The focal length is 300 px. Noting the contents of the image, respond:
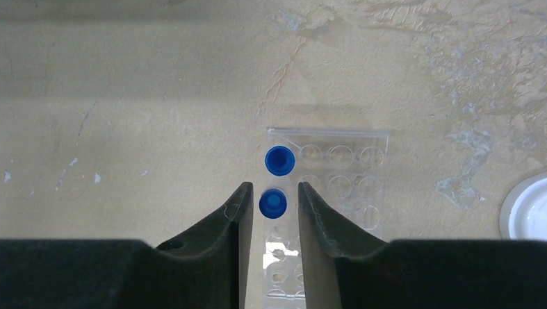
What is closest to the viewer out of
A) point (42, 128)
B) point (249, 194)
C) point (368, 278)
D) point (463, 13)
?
point (368, 278)

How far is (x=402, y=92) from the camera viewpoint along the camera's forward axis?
21.4cm

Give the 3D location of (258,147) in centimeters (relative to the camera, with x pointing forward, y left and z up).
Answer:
(22.2, 1.1, 0.5)

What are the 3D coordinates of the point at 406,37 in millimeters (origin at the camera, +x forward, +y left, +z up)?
(210, -94, 83)

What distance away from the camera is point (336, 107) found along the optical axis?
21.7cm

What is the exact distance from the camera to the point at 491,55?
0.21 metres

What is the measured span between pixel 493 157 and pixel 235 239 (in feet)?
0.70

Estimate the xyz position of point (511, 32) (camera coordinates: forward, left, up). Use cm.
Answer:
(20.6, -16.7, 8.6)

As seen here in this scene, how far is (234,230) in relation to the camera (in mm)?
88

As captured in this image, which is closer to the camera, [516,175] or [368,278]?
[368,278]

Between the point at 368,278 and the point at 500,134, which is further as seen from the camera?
the point at 500,134

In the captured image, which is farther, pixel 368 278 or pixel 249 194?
pixel 249 194

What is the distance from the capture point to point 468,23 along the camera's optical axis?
8.17 inches

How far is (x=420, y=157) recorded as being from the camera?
21.6cm

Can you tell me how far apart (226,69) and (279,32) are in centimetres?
4.6

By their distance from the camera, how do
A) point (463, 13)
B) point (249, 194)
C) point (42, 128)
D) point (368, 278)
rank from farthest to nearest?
point (42, 128), point (463, 13), point (249, 194), point (368, 278)

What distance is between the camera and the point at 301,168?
0.22 metres

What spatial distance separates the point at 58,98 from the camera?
0.745 ft

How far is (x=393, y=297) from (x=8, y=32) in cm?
30.3

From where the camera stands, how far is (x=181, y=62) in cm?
22.0

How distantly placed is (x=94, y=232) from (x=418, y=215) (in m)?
0.25

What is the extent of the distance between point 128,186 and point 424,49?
0.783 feet

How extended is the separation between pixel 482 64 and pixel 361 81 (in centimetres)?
8.6
